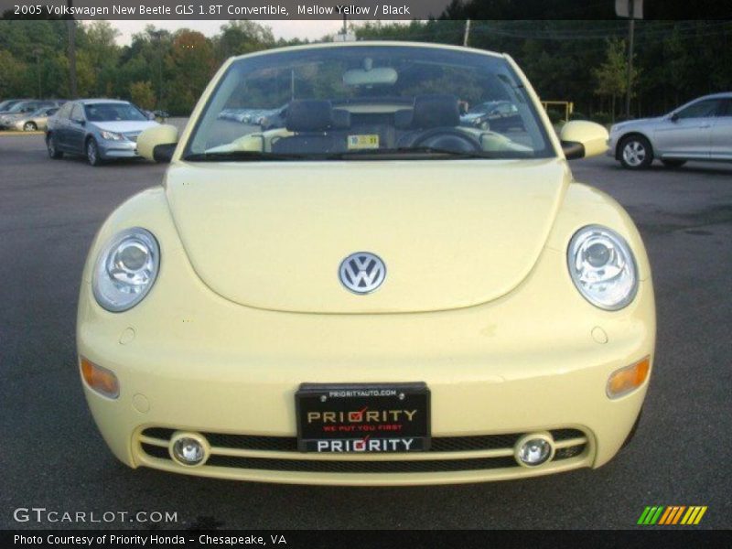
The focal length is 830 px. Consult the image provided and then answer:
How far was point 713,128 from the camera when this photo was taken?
46.1ft

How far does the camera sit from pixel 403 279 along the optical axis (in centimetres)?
242

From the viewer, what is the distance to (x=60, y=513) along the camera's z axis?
2605mm

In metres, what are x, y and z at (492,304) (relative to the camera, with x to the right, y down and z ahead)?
(0.37, 0.09, 2.38)

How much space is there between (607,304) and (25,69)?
259ft

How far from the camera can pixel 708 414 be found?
339cm

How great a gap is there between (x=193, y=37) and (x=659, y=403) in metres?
72.4

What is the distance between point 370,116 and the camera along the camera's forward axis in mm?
3775

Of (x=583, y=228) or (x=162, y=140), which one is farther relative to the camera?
(x=162, y=140)

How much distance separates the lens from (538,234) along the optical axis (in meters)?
2.57

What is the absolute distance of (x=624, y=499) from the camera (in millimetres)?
2686

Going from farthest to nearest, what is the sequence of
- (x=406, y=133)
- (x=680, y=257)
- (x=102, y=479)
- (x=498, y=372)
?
1. (x=680, y=257)
2. (x=406, y=133)
3. (x=102, y=479)
4. (x=498, y=372)

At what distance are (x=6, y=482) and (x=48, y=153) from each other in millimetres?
19790

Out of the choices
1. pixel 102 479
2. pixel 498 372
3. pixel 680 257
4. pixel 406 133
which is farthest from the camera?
pixel 680 257

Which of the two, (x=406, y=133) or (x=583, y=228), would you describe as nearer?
(x=583, y=228)

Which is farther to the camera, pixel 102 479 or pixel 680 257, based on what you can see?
pixel 680 257

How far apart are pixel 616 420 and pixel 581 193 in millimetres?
862

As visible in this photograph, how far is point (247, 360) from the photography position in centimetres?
227

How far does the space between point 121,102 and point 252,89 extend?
16285mm

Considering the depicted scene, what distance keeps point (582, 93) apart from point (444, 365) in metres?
62.8

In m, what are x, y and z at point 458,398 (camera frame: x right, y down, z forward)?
(0.25, 0.33, 2.22)

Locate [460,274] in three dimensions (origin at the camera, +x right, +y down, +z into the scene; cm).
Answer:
(28, 0, 244)

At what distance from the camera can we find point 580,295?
243 centimetres
